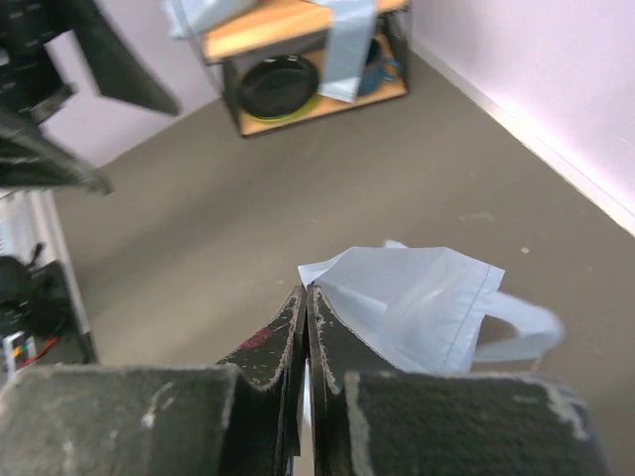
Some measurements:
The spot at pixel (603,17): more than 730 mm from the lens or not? No.
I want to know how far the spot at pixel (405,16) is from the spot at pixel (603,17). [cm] 38.0 cm or so.
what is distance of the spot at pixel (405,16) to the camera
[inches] The camera is 28.4 in from the spot at pixel (405,16).
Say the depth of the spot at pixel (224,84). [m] I'd estimate 0.679 m.
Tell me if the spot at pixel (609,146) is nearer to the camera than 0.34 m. No.
